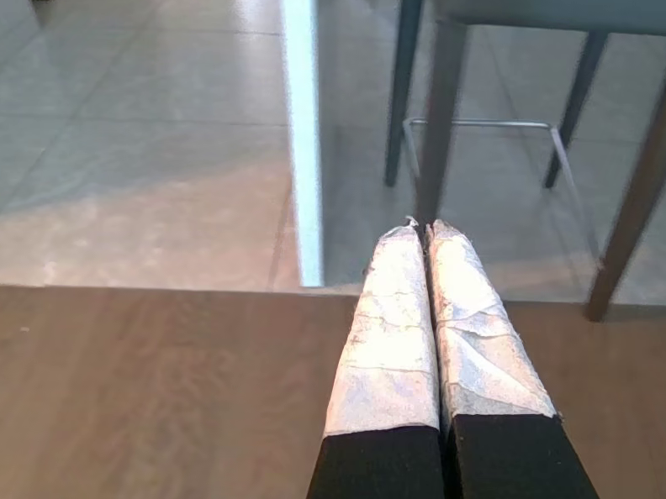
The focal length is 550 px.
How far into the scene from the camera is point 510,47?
1900mm

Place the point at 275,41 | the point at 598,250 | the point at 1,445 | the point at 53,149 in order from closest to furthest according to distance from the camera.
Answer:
1. the point at 1,445
2. the point at 598,250
3. the point at 53,149
4. the point at 275,41

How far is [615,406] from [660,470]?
0.12 metres

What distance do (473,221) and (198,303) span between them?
0.61 meters

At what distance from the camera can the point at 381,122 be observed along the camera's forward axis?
59.66 inches

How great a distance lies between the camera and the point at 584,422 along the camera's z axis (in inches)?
33.50

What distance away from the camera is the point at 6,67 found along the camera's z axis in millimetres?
1729

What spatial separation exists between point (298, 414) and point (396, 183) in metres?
0.65

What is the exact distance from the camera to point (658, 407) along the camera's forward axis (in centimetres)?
86.6

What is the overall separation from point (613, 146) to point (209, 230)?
1080mm

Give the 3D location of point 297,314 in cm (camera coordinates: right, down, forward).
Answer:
(-6.4, 12.1, 101.8)

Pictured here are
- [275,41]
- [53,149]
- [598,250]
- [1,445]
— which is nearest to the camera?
[1,445]

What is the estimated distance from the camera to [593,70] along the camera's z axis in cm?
108.7

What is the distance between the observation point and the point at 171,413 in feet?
2.88

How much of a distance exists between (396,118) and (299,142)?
0.41 meters

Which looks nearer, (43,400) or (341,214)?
(43,400)

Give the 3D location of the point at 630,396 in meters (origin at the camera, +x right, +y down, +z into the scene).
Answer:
(0.507, 0.250, 0.883)

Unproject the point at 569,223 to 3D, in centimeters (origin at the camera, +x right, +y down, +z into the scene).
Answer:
(53.8, -5.8, 120.5)

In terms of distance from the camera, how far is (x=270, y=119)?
1.52 m

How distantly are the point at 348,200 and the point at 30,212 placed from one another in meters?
0.69

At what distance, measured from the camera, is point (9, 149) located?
140.9 centimetres

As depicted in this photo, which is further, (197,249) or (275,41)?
(275,41)

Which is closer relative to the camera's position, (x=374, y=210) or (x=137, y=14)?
(x=374, y=210)
